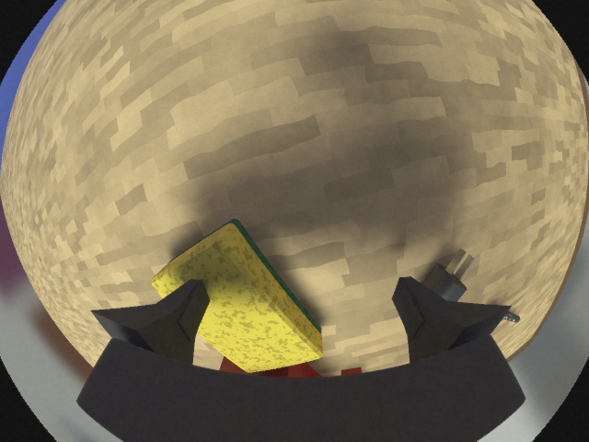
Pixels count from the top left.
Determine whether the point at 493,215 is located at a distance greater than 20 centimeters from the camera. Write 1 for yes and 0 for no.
0

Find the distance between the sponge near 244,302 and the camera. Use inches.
It's 3.8 inches away.

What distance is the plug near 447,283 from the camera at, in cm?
It's 9.3 centimeters away.

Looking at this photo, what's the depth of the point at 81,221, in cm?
Looks like 12.0 centimeters.

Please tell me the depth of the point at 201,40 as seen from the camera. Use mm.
Roughly 73 millimeters.

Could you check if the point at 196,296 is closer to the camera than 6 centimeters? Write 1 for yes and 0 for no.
0

